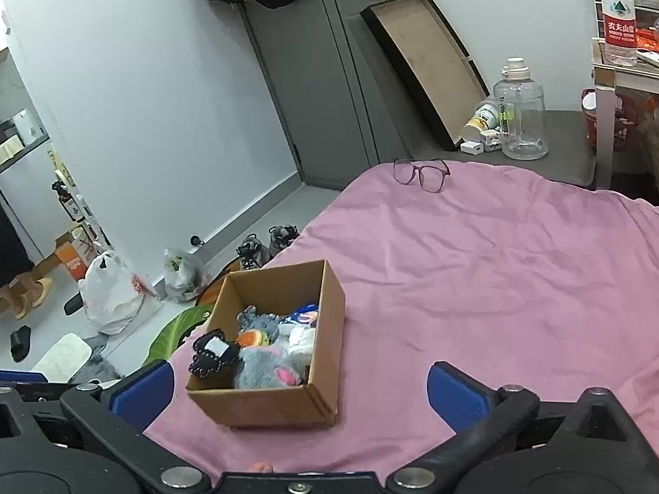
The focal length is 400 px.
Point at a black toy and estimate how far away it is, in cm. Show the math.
Position in the image: (212, 352)
Endpoints: (191, 363), (232, 342)
Span in pixels = √((232 − 191)² + (363 − 342)²) = 46 px
Actual span ≈ 5.7 cm
Distance from the camera = focal length × actual span ÷ span in pixels = 400 × 5.7 ÷ 46 = 49.6 cm
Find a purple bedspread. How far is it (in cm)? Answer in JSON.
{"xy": [510, 275], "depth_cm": 50.4}
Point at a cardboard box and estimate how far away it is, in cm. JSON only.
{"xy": [274, 289], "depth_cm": 57.1}
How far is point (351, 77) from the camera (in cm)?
139.0
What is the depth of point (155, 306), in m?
1.56
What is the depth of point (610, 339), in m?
0.36
